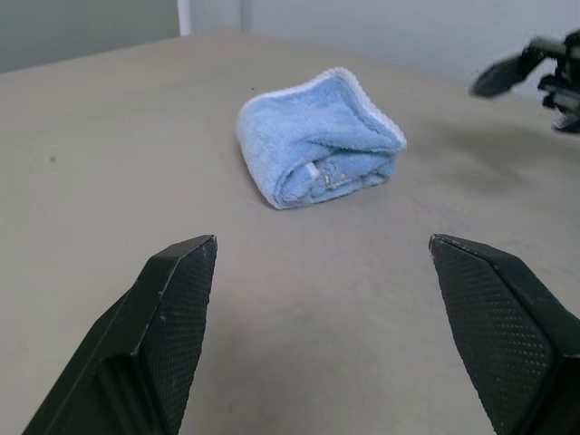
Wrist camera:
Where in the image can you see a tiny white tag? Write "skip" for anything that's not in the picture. (311, 172)
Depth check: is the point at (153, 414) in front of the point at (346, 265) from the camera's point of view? Yes.
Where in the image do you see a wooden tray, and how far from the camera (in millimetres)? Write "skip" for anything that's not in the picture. skip
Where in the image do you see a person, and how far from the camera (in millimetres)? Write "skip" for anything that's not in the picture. skip
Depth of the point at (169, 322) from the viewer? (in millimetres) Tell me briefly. It's about 68 millimeters away.
